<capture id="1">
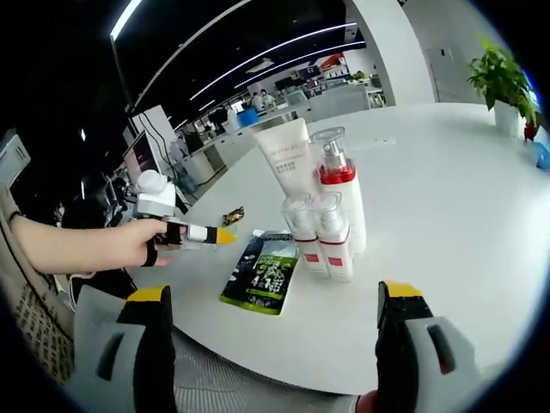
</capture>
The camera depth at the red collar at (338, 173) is 16.9 centimetres.
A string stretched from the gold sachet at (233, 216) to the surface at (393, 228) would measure 36.6 centimetres.
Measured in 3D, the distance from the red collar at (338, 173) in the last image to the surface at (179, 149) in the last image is 381.0 centimetres.
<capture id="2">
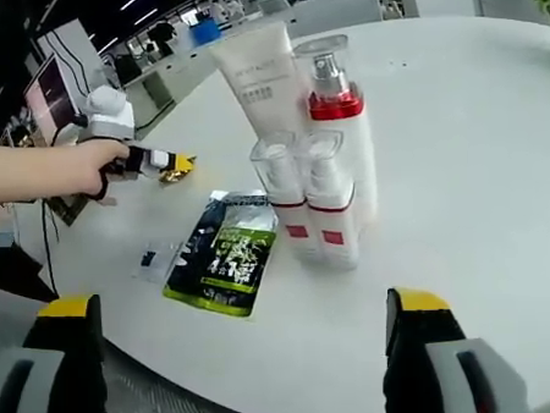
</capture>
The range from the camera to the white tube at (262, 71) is 16.0 centimetres.
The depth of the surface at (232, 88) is 17.5 centimetres.
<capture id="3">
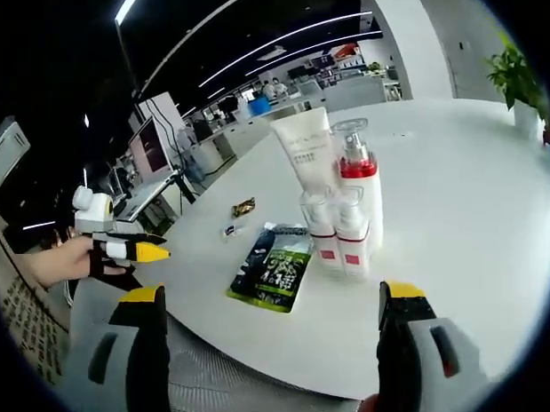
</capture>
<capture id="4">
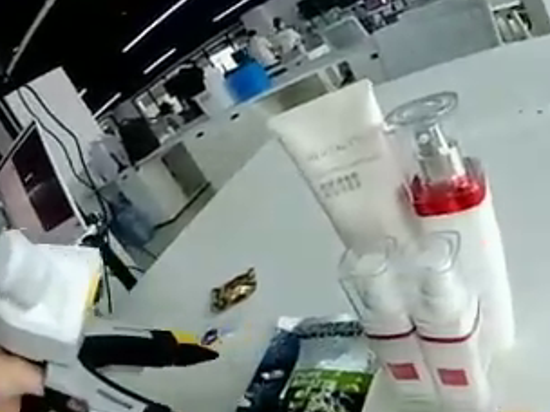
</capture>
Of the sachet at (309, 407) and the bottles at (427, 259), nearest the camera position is the bottles.
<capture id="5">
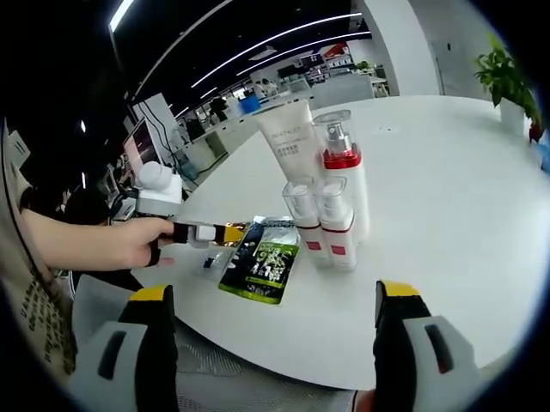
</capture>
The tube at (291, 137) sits 17.4 centimetres from the camera.
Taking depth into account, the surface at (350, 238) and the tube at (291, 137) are 11.5 centimetres apart.
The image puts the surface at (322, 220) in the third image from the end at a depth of 16.4 centimetres.
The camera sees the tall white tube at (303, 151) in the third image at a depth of 18.5 centimetres.
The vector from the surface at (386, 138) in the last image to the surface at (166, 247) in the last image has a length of 67.0 centimetres.
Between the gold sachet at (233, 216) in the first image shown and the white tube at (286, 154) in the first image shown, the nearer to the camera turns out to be the white tube.
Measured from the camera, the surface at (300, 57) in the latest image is 363.3 centimetres away.
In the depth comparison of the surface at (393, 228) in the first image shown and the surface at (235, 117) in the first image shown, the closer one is the surface at (393, 228) in the first image shown.
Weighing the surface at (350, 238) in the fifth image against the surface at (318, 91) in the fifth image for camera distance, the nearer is the surface at (350, 238) in the fifth image.
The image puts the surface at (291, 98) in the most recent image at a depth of 225.2 centimetres.
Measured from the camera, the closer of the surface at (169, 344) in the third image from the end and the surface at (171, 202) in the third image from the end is the surface at (169, 344) in the third image from the end.
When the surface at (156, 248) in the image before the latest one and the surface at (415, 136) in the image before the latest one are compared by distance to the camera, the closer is the surface at (415, 136) in the image before the latest one.
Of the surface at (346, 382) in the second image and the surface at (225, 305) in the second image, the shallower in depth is the surface at (346, 382) in the second image.
